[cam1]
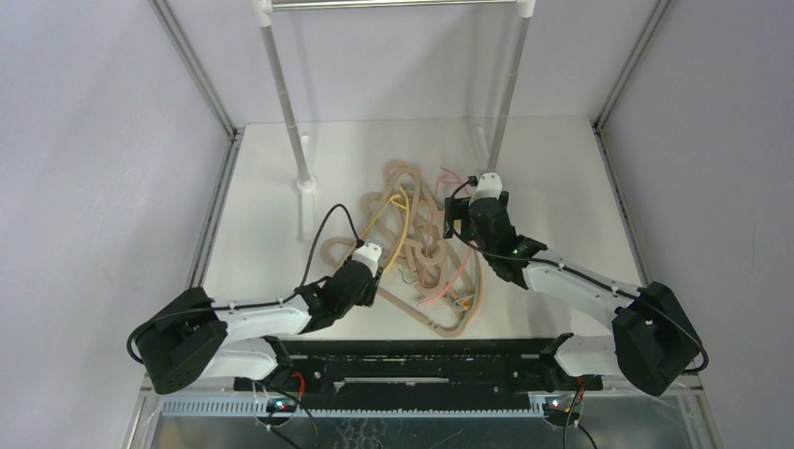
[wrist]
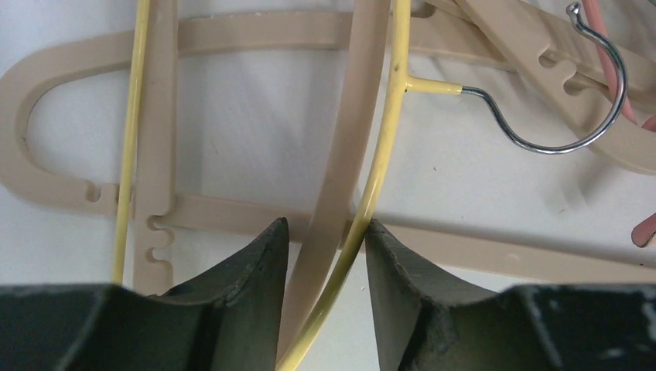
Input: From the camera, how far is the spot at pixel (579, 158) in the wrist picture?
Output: About 16.0 cm from the camera.
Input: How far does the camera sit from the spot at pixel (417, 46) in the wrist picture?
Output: It's 15.5 cm away.
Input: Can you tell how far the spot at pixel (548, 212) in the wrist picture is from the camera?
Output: About 16.0 cm from the camera.
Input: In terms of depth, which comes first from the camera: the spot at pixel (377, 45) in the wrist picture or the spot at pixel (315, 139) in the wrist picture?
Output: The spot at pixel (377, 45) in the wrist picture.
